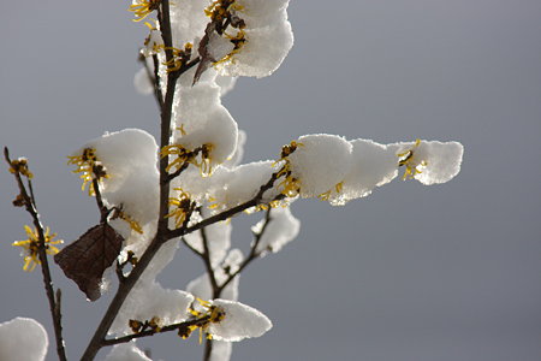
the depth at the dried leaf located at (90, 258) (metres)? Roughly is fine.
Around 0.51 metres.
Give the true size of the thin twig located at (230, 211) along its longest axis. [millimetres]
Around 81 millimetres.
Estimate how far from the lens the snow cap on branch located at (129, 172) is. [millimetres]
Around 540 millimetres.
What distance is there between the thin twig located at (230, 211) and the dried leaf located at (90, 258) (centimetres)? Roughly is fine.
Around 9 centimetres.
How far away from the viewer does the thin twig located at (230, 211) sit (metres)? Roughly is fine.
Around 0.51 metres.
